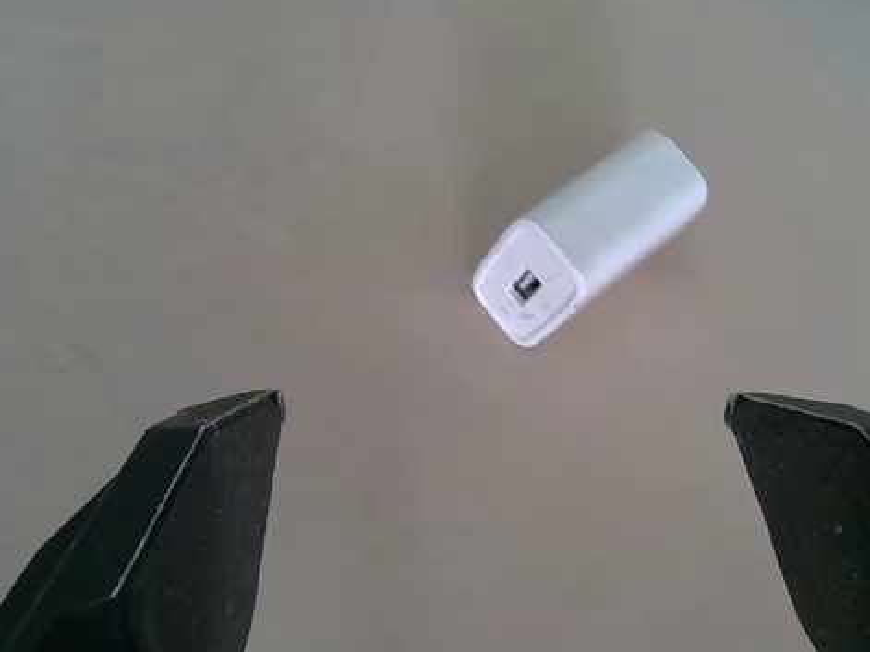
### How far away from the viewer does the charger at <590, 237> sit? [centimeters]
~15.3 centimeters

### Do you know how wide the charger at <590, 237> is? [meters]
~0.023 meters

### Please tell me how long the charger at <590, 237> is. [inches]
~2.3 inches

